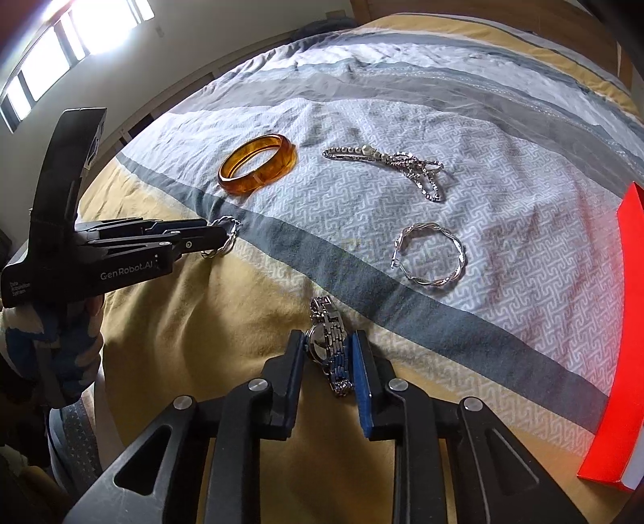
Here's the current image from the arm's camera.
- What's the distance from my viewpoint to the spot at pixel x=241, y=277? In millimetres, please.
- Approximately 141 millimetres
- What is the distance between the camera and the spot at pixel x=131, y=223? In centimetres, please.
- Approximately 14.9 centimetres
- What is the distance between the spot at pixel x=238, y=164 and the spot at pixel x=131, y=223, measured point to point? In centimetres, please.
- Approximately 11.6 centimetres
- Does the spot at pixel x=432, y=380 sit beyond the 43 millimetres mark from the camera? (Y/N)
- Y
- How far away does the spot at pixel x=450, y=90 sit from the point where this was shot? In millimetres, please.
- Approximately 220 millimetres
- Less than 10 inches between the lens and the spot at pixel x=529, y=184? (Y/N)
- Y
